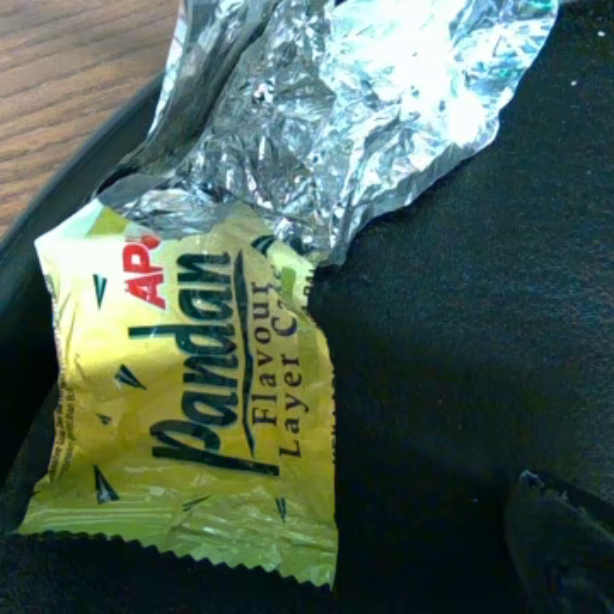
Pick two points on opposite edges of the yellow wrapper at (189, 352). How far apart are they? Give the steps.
Real size ≈ 4.9 cm
Endpoints: (177, 553), (196, 236)
Size in pixels = √((196 - 177)² + (553 - 236)²) = 318 px
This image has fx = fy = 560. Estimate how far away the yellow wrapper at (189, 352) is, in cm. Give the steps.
Distance = focal length × real size / size in pixels = 560 × 4.9 / 318 = 8.6 cm
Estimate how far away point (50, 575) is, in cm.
10.4
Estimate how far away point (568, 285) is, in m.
0.108
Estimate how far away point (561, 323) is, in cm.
10.6
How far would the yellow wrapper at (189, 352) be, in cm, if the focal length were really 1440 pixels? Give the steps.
Distance = focal length × real size / size in pixels = 1440 × 4.9 / 318 = 22.2 cm
